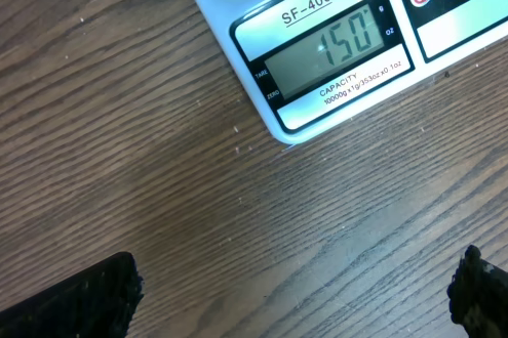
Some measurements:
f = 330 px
Operator: how far left right up down to get on the scale seen at (x=335, y=36)
Report lengths in mm. Format: JSON Use signs: + is right and down.
Robot: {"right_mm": 15, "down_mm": -54}
Operator: Range to the scale seen at (x=335, y=36) in mm? Format: JSON
Robot: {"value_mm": 146}
